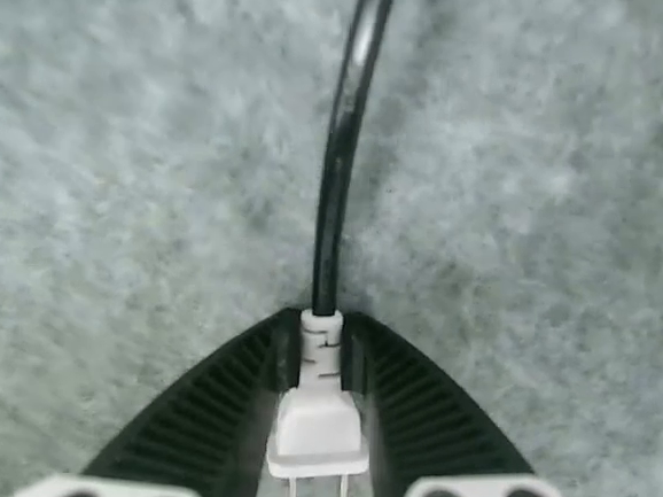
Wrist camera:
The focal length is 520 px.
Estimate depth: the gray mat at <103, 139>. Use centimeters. About 10.4 centimeters
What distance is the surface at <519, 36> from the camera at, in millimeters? About 92 millimeters
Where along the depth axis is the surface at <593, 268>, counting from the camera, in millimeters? About 111 millimeters
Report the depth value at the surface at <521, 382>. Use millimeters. About 126 millimeters
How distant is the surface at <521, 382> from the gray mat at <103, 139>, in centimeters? About 10.9 centimeters
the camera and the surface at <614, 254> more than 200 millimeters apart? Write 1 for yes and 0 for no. 0
